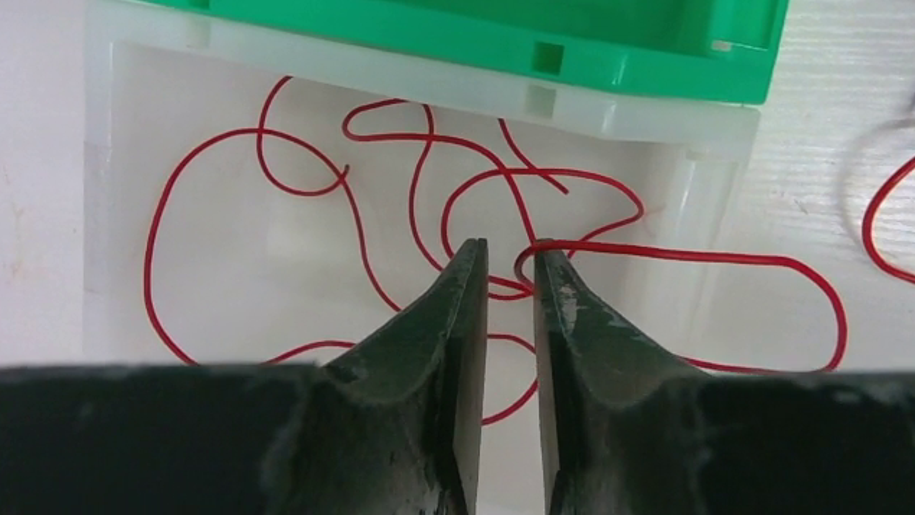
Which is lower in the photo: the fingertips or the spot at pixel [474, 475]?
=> the spot at pixel [474, 475]
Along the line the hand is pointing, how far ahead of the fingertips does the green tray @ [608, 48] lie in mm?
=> 27 millimetres
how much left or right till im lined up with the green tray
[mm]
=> right by 22 millimetres
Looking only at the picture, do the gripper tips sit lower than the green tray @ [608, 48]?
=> yes
